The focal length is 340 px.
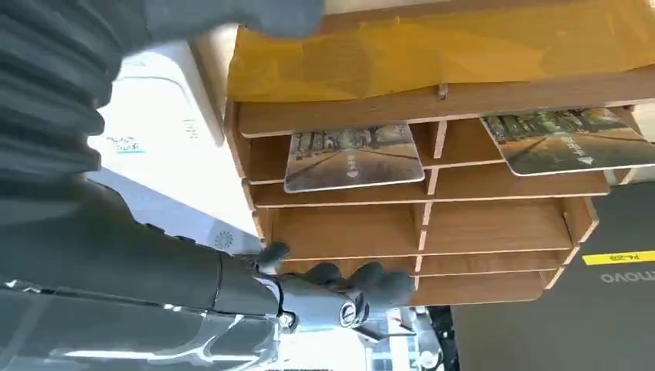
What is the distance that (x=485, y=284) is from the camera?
10.47 inches

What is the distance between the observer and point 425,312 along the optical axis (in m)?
1.88

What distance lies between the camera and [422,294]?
0.878 feet

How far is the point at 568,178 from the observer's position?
0.629ft

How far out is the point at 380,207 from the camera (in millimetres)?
251

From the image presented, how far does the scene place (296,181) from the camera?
139mm

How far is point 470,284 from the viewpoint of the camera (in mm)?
267

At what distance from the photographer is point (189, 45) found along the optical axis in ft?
0.62
